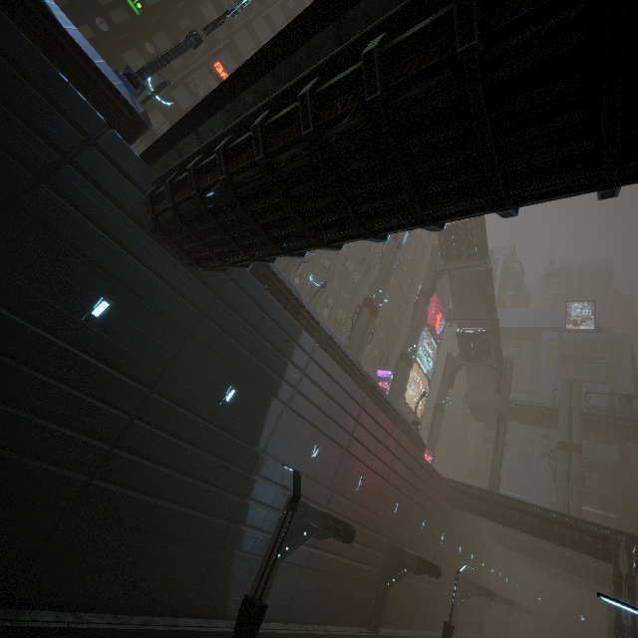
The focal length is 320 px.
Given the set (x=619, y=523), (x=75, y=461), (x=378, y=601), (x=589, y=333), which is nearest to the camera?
(x=75, y=461)

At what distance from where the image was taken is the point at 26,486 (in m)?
8.23

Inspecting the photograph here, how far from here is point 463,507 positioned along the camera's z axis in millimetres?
30688

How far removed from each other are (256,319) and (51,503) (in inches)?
338

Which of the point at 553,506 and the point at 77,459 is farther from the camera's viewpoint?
the point at 553,506

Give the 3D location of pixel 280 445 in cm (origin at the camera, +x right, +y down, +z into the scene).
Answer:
(-183, 602, 1522)

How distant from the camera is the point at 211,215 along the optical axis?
880 centimetres

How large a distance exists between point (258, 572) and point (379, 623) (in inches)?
488

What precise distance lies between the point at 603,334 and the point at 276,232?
69645 mm

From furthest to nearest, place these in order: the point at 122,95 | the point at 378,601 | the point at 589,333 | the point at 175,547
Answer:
the point at 589,333 → the point at 378,601 → the point at 175,547 → the point at 122,95

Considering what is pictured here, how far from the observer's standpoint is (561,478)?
35.7 meters

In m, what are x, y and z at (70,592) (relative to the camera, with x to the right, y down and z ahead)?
(-7.06, 7.77, 9.05)

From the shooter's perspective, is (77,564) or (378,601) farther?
(378,601)

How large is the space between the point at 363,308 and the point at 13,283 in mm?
23931

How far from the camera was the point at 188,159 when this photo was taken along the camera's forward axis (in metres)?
9.05

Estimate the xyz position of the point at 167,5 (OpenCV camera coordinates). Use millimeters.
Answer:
(-10009, -20777, 21141)

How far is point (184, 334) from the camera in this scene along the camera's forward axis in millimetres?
11727

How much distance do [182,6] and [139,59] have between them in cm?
631

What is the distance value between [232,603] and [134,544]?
18.8 feet

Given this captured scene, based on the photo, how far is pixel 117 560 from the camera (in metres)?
9.95

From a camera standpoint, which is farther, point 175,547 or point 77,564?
point 175,547

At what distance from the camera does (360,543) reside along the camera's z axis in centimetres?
2000

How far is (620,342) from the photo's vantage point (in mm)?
53531
